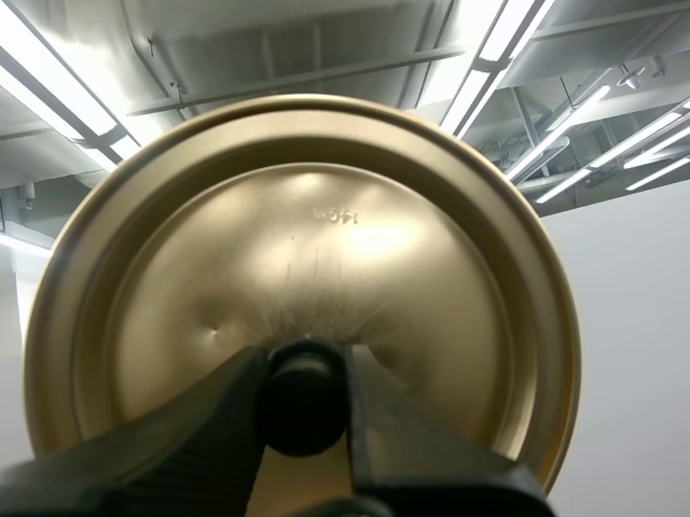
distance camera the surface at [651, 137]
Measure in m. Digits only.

3.65

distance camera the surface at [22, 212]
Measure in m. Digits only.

2.98

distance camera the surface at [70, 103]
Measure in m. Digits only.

1.73

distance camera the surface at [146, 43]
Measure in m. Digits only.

1.76

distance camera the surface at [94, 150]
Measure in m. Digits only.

2.04

